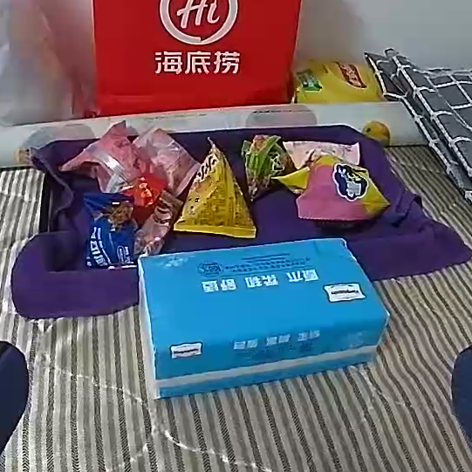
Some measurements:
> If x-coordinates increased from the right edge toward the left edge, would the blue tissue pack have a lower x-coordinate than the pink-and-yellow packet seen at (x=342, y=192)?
no
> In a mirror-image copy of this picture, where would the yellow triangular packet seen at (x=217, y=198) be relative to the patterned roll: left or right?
right
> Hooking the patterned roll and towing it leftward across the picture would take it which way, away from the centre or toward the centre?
toward the centre
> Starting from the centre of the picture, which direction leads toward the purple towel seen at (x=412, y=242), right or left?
right
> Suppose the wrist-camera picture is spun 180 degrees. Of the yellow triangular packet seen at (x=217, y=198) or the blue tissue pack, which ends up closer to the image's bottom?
the yellow triangular packet
